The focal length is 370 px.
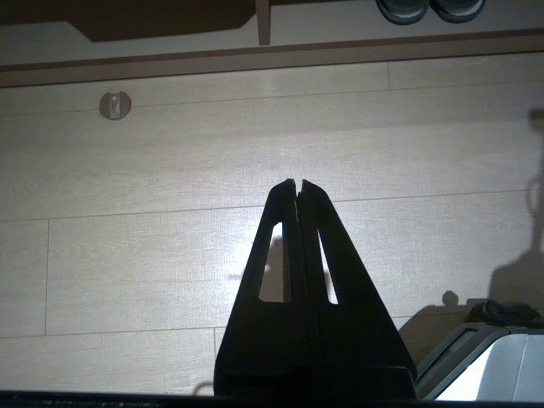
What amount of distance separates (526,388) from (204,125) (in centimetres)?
57.4

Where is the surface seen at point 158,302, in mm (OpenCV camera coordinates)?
(-190, 165, 609)

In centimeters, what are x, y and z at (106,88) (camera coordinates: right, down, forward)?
(-30.5, -21.3, 67.3)

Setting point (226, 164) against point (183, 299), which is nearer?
point (183, 299)

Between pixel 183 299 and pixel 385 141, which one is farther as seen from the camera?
pixel 385 141

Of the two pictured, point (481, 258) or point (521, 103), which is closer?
point (481, 258)

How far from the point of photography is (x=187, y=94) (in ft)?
2.202

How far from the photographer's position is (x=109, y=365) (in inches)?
23.40

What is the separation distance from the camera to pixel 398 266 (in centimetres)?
61.5

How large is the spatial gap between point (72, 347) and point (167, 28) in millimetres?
556

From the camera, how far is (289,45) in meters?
0.606

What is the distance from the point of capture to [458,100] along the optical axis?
2.171 ft

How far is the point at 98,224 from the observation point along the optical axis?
0.634 metres

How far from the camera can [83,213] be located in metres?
0.638

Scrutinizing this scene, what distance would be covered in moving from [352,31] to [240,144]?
0.262 metres

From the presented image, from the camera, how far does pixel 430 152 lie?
64.7 centimetres

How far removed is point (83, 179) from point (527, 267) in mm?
775

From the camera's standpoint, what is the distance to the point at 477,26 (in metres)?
0.604

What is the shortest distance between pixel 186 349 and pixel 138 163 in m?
0.331

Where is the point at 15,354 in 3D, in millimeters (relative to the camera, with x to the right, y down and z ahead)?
(-432, 254, 602)

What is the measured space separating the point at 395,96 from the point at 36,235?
0.682 metres
